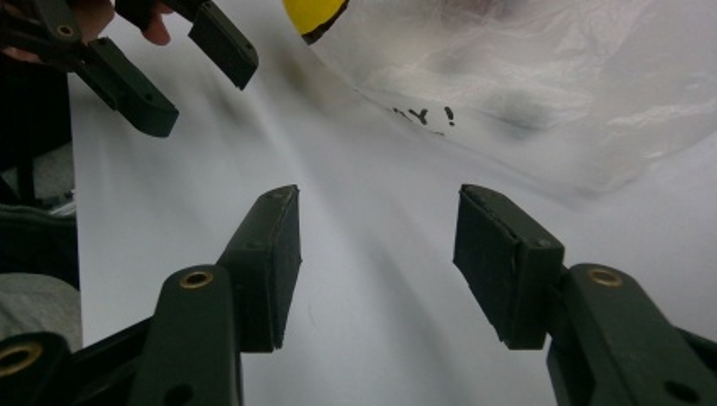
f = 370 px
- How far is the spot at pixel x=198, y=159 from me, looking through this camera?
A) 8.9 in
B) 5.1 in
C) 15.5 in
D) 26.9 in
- A
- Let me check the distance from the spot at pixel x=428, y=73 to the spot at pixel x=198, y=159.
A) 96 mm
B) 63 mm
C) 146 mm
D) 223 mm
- C
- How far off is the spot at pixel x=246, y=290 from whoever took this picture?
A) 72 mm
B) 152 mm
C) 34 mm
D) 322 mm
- A
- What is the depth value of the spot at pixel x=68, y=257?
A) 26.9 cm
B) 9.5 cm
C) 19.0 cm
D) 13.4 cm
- A
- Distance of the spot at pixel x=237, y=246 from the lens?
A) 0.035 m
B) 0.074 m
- B
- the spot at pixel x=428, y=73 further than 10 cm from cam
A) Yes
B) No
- A
